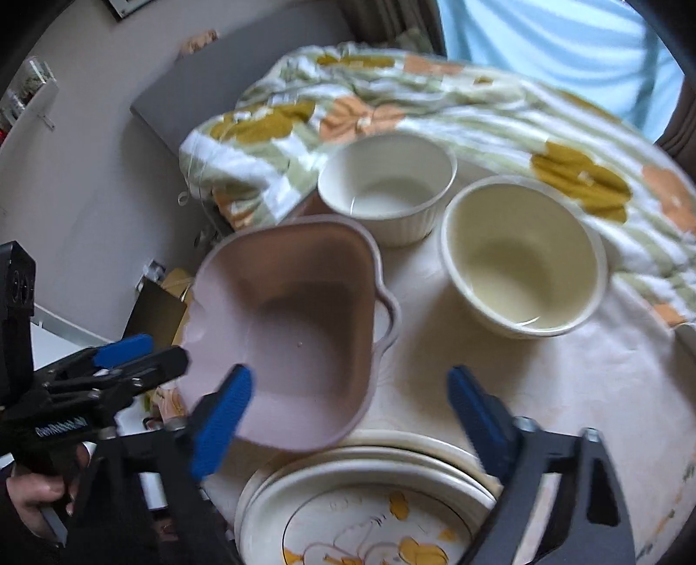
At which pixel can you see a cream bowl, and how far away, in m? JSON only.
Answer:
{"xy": [522, 257], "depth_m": 0.170}

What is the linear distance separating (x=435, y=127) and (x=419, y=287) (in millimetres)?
566

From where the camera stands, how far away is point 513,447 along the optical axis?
0.199ft

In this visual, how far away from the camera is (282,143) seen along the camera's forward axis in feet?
1.893

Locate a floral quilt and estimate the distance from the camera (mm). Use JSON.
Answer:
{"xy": [435, 95], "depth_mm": 568}

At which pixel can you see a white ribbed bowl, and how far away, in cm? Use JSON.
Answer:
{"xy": [386, 186], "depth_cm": 24.7}

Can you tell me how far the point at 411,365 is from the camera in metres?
0.178

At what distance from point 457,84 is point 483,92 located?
0.093 m

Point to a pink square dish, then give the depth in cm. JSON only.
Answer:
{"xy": [300, 326], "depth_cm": 21.3}

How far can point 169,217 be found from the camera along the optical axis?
86.6 cm

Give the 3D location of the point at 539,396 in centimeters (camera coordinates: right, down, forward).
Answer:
(13.3, 6.9, 14.2)

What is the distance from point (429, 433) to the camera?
15.4 centimetres

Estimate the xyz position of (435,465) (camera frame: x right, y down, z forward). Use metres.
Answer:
(0.044, 0.085, 0.111)

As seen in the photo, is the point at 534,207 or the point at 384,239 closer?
the point at 534,207

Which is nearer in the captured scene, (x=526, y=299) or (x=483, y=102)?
(x=526, y=299)

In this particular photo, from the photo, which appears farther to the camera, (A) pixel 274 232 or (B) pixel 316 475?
(A) pixel 274 232

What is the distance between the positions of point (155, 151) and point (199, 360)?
3.056 ft

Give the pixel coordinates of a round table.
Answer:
(587,391)

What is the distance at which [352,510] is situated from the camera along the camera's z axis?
0.417ft

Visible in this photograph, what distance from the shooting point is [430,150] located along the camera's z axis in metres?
0.194

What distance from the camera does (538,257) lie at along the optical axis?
0.160 m

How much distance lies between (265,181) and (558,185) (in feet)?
2.116
